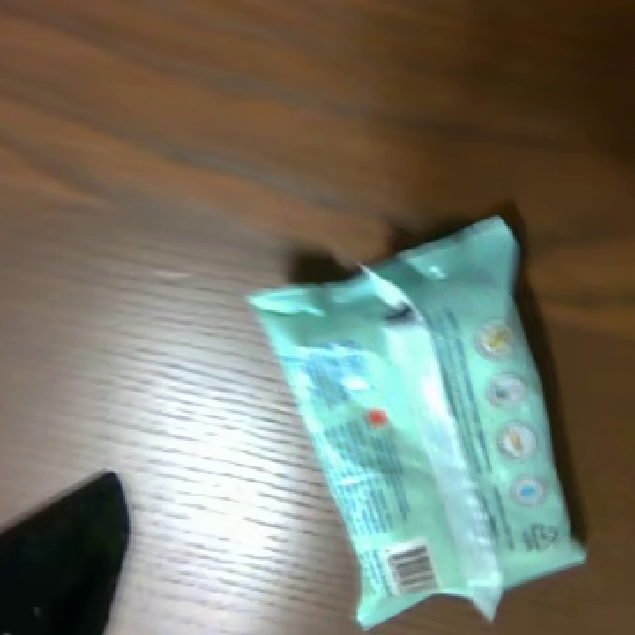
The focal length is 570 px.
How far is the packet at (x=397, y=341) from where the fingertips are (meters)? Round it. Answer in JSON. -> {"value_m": 0.08}
